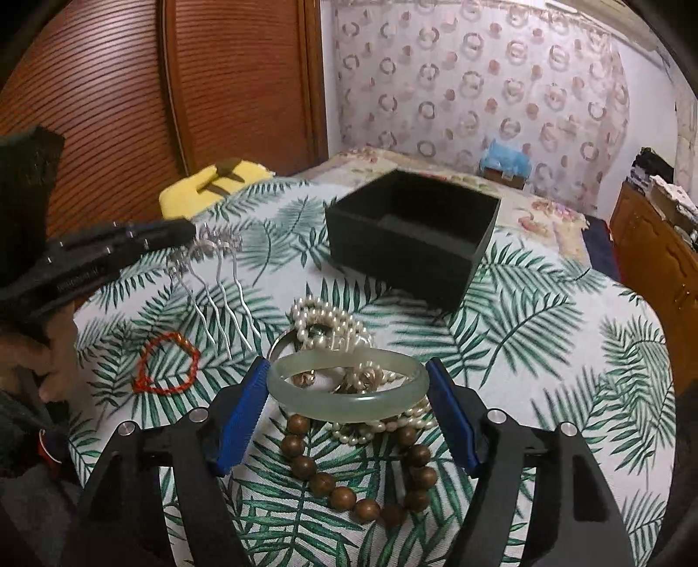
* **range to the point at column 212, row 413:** 7.4 centimeters.
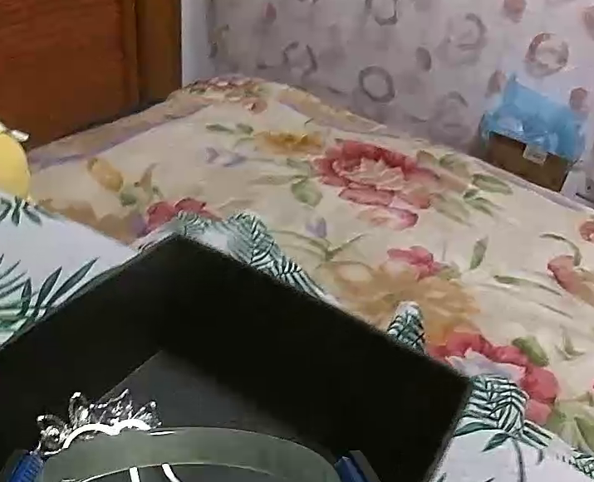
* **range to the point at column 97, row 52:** 110.5 centimeters.
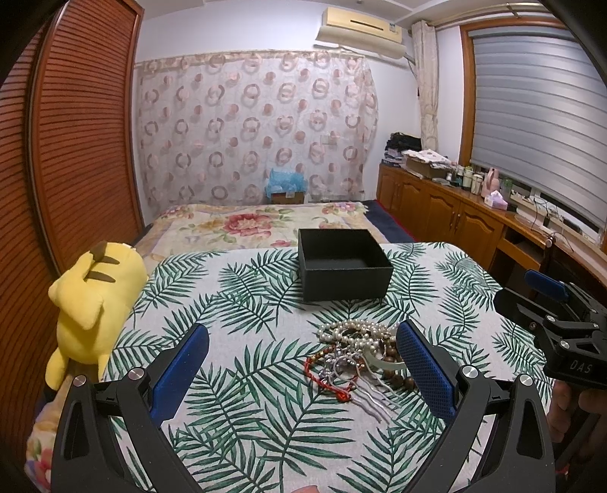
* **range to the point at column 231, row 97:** 163.7 centimeters.
